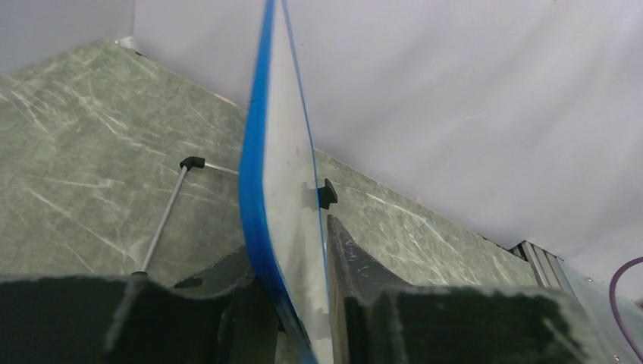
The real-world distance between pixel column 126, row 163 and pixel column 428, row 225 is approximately 382 millimetres.
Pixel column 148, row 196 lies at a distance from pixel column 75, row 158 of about 69 millimetres.
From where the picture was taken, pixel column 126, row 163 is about 303 millimetres away.
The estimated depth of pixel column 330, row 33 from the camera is 415 millimetres.
